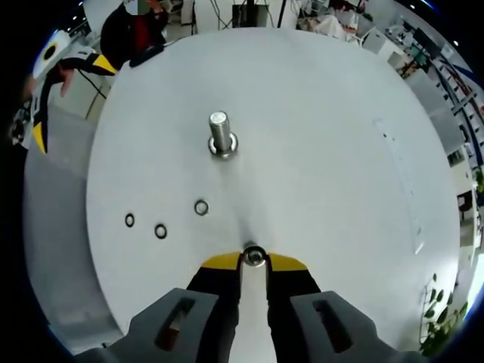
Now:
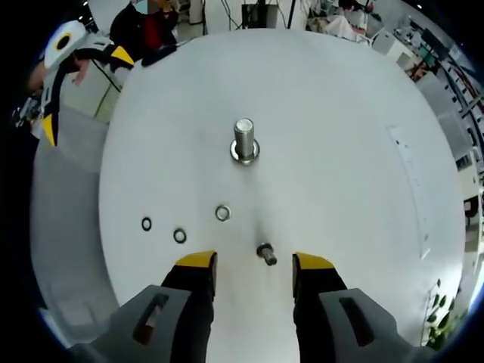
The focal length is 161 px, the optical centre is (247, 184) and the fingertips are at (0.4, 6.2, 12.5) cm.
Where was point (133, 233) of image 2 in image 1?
[117, 230]
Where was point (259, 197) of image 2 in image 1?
[238, 190]
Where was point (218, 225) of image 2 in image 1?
[198, 220]
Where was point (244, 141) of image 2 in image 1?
[220, 133]
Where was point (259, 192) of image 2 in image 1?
[239, 186]
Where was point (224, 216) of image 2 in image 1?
[203, 210]
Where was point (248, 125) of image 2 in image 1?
[222, 118]
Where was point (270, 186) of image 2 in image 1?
[249, 179]
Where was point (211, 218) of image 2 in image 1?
[190, 213]
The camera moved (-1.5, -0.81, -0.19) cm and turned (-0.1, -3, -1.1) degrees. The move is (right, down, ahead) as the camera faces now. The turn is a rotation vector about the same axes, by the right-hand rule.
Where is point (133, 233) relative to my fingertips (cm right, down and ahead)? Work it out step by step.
Match in image 1: (117, 230)
Lens distortion: too large to triangulate
Estimated depth ~ 17.8 cm
Right of the camera ~ -16.1 cm
Down from the camera ~ 6.9 cm
Offset = (right, down, depth) - fingertips = (-16.1, 6.9, 17.8) - (0.4, 6.2, 12.5) = (-16.5, 0.7, 5.3) cm
Would the fingertips close on that exact spot? no
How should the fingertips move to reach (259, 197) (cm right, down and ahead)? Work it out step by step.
Match in image 1: (238, 190)
Lens distortion: small
With the camera's turn undone = (238, 190) rotated by (0.1, 3, 1.1) degrees = (246, 190)
Shift in x = 246 - 259 = -13 px
Pixels from centre = 246 - 247 = -1 px
Depth = (focal length * move right - pixels from centre * move ahead) / shift = (161 * (-1.5) - (-1) * (-0.19)) / (-13) = (-241.5 - 0.19) / (-13) = -241.69 / (-13) = 18.6 cm
Right of the camera = (x - centre x) * depth / focal length = (259 - 247) * 18.6 / 161 = 1.4 cm
Down from the camera = (y - centre y) * depth / focal length = (197 - 184) * 18.6 / 161 = 1.5 cm
Offset = (right, down, depth) - fingertips = (1.4, 1.5, 18.6) - (0.4, 6.2, 12.5) = (1.0, -4.7, 6.1) cm
Would the fingertips close on that exact spot? no
